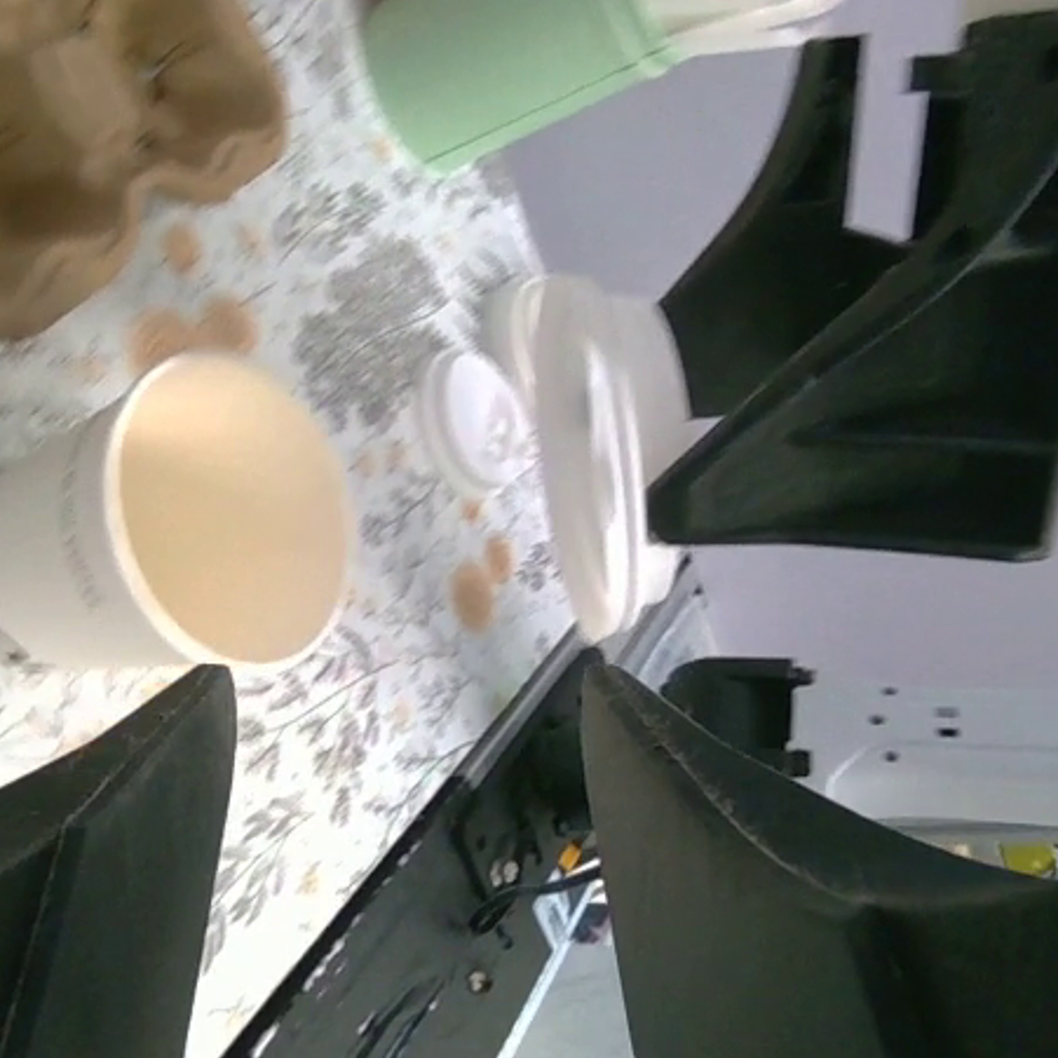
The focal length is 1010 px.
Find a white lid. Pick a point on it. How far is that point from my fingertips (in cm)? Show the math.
Where the fingertips would meet: pixel (412, 670), depth: about 14.9 cm
White lid: pixel (475, 428), depth: about 56.7 cm
Ahead = object depth - fingertip depth = 56.7 - 14.9 = 41.8 cm
Right of the fingertips: about 2.9 cm
Down from the fingertips: about -8.3 cm
Total distance = sqrt(ahead^2 + right^2 + down^2) = sqrt(41.8^2 + 2.9^2 + (-8.3)^2) = 42.7 cm
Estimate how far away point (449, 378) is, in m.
0.56
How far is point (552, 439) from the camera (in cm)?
23.8
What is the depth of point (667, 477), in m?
0.22
